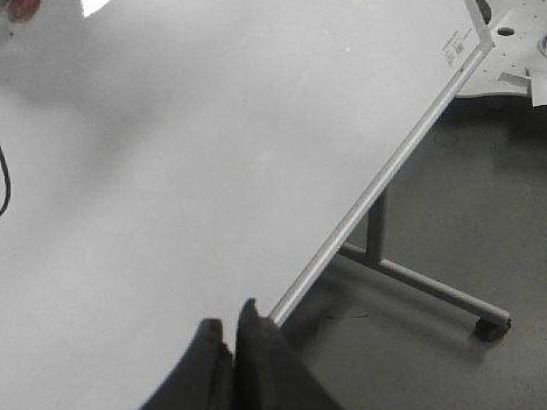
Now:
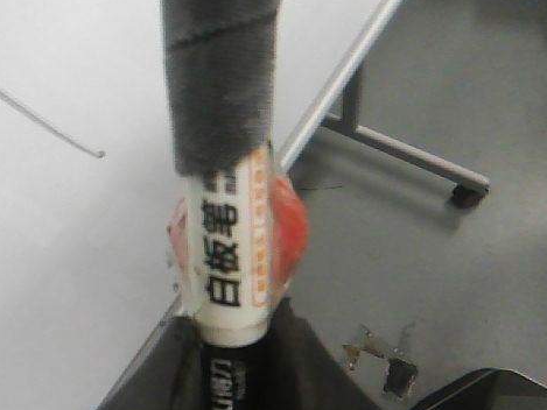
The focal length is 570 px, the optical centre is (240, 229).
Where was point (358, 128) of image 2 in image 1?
[383, 261]
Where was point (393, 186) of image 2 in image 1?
[418, 317]
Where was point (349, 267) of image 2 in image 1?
[374, 394]
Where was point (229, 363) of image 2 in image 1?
moved
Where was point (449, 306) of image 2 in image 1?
out of view
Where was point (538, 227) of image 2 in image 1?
out of view
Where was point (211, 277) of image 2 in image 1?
moved
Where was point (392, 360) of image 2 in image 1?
out of view
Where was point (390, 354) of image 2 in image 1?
out of view
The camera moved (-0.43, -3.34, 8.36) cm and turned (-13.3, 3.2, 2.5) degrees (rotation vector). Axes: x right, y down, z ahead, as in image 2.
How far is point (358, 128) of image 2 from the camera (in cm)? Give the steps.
In image 1: (383, 261)
Lens distortion: small
Without the rotation = (383, 261) rotated by (13.3, -3.2, -2.5) degrees = (350, 122)
Shift in x = 350 - 358 = -8 px, too small to triangulate
Estimated depth: about 136.0 cm
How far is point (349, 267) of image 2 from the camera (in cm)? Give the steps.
In image 1: (374, 394)
Lens distortion: small
Without the rotation = (374, 394) rotated by (13.3, -3.2, -2.5) degrees = (340, 251)
Shift in y = 251 - 267 = -16 px
Pixels from centre = 251 - 229 = 22 px
Depth = (focal length * move down - pixels from centre * move ahead) / shift = (570 * (-3.34) - 22 * 8.36) / (-16) = (-1903.8 - 183.92) / (-16) = -2087.72 / (-16) = 130.5 cm
